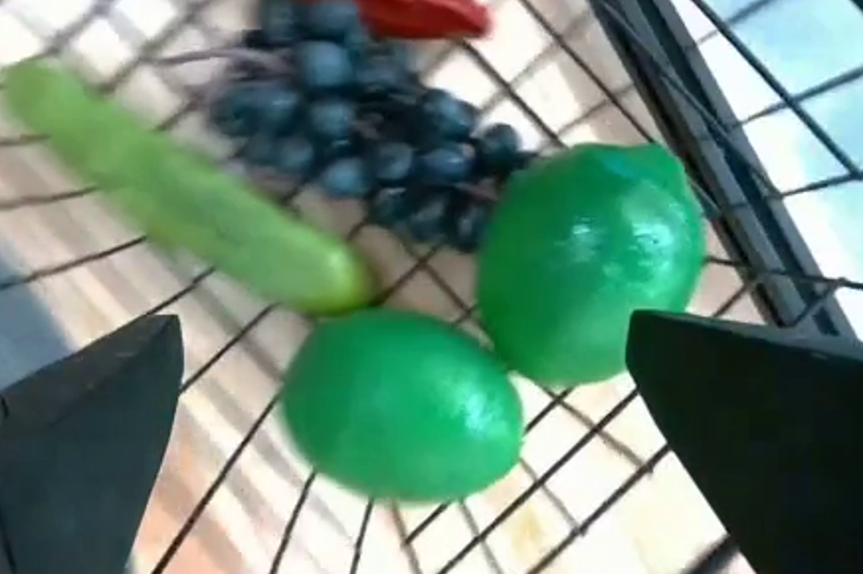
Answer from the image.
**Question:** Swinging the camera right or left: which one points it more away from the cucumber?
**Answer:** right

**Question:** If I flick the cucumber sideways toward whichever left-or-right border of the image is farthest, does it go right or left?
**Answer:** right

